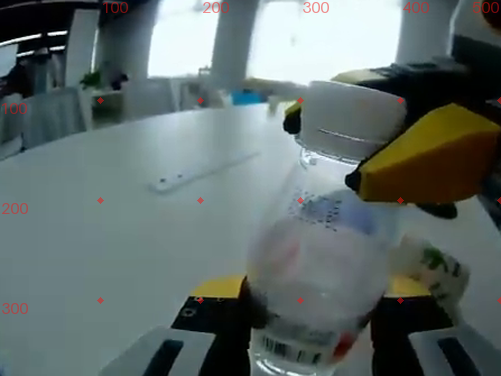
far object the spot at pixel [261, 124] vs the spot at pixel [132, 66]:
the spot at pixel [132, 66]
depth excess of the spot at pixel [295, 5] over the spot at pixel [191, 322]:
208.6 cm
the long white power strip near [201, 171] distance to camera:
44.8 cm
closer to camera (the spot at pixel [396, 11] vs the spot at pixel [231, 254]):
the spot at pixel [231, 254]
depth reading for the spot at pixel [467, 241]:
25.2 cm
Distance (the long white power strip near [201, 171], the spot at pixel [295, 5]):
275.0 cm
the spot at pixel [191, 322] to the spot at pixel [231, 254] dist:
17.7 cm
